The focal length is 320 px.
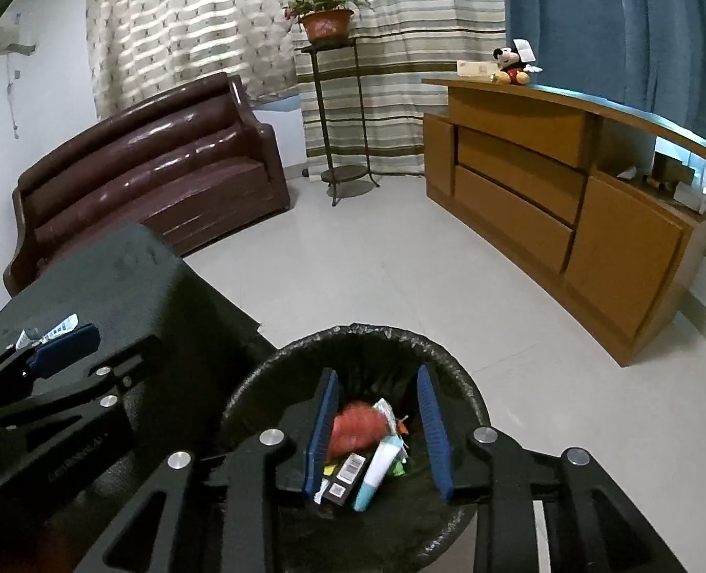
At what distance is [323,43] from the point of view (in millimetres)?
1273

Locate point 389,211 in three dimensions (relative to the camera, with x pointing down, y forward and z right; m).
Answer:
(-0.389, 1.585, 0.182)

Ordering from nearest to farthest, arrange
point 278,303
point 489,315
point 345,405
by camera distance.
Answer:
1. point 345,405
2. point 489,315
3. point 278,303

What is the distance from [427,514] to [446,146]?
137.9 cm

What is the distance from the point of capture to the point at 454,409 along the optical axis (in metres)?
0.09

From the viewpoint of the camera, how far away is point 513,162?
0.90 m

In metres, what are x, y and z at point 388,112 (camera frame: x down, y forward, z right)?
(-1.060, 1.702, 0.195)

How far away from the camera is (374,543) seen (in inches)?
7.10

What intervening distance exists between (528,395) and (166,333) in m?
0.79

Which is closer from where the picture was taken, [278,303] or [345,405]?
[345,405]

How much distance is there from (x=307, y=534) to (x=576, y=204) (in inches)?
36.86

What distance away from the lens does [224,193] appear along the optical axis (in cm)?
153.4

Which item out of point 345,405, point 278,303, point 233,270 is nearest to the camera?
point 345,405

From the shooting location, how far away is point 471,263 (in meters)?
1.15

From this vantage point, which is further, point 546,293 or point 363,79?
point 363,79

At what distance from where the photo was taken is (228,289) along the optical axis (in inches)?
50.07

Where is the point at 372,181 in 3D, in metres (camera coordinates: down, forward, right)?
(-0.655, 1.876, 0.112)

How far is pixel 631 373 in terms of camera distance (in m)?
0.62

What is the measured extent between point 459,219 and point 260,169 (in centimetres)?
106.9

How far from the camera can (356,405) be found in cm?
32.6

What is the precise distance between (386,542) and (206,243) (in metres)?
1.76

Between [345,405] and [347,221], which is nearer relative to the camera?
[345,405]

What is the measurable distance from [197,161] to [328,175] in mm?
860
